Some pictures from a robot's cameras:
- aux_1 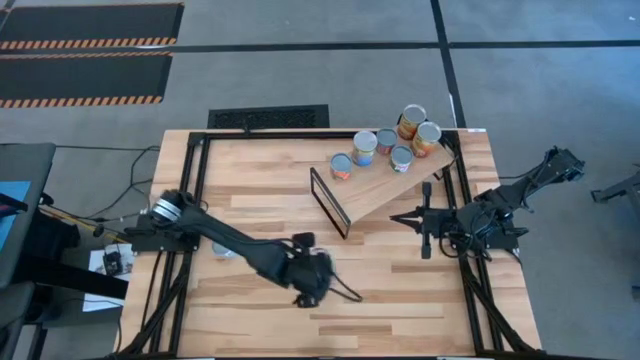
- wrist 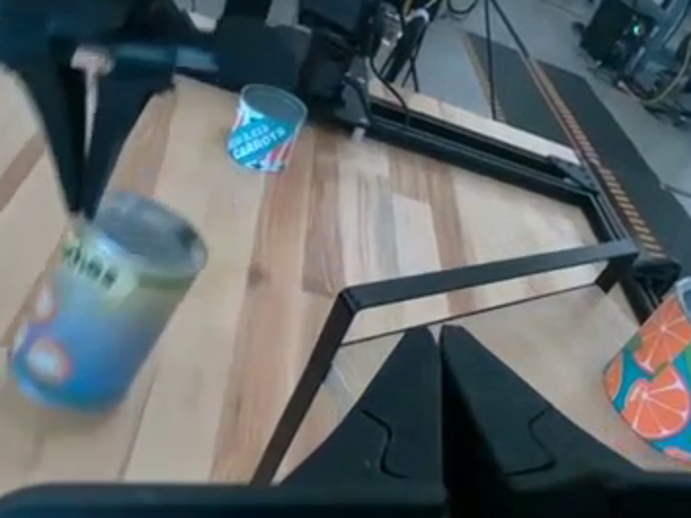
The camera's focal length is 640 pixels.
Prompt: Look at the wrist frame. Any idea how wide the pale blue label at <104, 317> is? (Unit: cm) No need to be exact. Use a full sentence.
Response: A gripper closing on the pale blue label at <104, 317> needs an opening of about 6 cm.

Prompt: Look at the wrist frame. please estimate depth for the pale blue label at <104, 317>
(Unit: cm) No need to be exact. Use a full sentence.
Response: From where the picture was taken, the pale blue label at <104, 317> is about 31 cm away.

